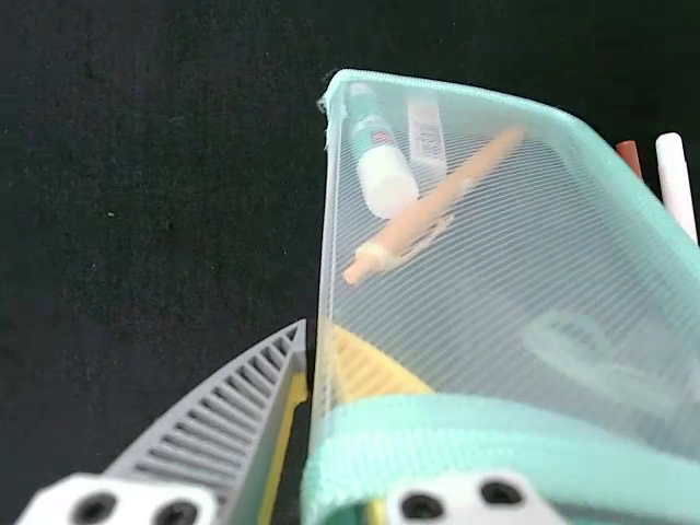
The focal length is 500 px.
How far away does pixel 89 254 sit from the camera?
255 millimetres

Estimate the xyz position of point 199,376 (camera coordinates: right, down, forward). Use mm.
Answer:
(-72, 63, 259)

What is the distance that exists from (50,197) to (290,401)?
0.690ft

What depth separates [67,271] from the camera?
0.839 ft

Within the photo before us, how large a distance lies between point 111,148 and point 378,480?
234 mm

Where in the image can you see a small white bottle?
[380,176]

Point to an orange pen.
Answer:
[439, 202]

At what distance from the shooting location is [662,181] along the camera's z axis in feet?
0.829

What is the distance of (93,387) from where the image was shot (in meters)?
0.259

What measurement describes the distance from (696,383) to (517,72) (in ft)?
0.555

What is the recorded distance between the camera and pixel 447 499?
0.063m

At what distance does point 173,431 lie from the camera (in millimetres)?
82

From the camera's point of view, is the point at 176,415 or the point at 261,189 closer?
the point at 176,415

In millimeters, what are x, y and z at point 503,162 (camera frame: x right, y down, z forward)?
(64, -37, 194)

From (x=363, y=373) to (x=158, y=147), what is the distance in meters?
0.197

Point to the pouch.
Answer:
(492, 317)

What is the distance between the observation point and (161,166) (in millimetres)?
253

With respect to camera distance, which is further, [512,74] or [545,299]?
[512,74]

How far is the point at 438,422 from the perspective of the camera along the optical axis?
0.080 metres

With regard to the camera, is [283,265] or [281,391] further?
[283,265]
